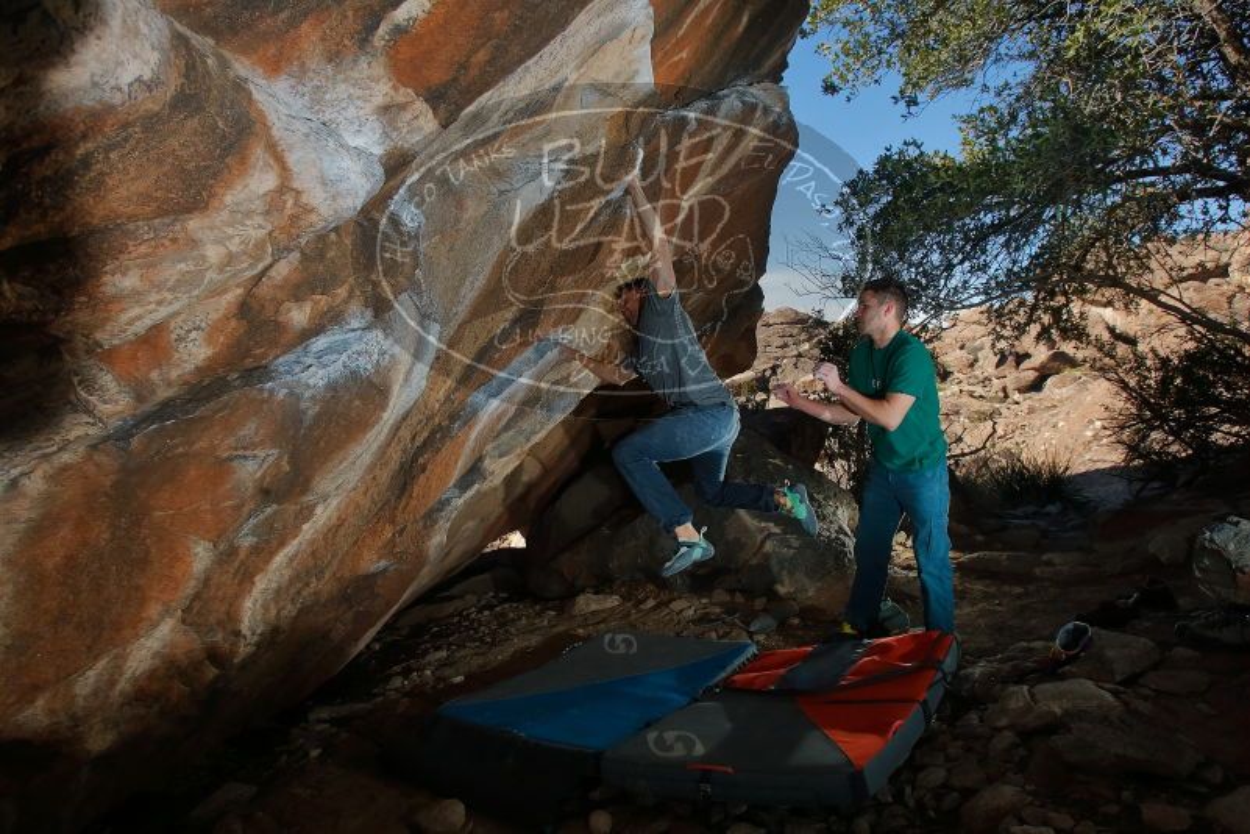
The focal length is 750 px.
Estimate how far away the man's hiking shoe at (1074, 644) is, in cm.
379.7
